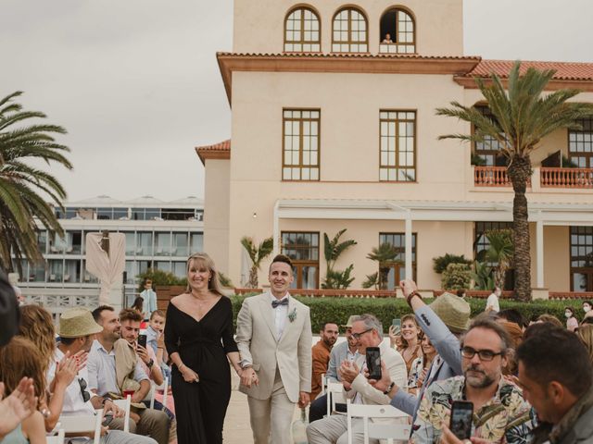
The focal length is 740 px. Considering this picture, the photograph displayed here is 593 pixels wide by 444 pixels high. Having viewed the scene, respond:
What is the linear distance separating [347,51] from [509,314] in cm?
2490

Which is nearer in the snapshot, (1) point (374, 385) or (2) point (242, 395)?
(1) point (374, 385)

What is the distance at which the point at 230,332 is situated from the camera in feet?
21.4

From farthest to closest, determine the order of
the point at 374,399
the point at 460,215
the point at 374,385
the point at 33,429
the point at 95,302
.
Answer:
1. the point at 95,302
2. the point at 460,215
3. the point at 374,399
4. the point at 374,385
5. the point at 33,429

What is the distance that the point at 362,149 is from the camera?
29.8 m

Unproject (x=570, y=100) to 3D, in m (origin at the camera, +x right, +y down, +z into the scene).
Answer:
(11.65, -5.18, 31.41)

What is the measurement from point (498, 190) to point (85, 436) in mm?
26368

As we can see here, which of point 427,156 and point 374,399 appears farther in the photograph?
point 427,156

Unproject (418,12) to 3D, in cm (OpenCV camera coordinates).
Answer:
(511, -880, 3097)

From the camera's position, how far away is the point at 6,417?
9.61 feet

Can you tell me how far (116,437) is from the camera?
5777 millimetres

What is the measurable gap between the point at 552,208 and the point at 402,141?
642 cm

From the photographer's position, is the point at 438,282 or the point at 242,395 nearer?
the point at 242,395

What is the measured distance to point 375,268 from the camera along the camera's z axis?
2903cm

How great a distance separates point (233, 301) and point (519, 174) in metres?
10.3

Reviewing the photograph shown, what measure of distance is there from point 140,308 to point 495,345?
14.8 meters

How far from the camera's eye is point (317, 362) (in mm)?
9695

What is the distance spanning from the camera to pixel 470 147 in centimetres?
3078

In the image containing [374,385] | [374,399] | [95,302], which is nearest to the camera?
[374,385]

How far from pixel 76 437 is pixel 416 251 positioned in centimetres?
2492

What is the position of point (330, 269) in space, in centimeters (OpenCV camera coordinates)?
(131, 185, 2862)

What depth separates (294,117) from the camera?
30.1 m

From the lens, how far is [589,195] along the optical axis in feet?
98.2
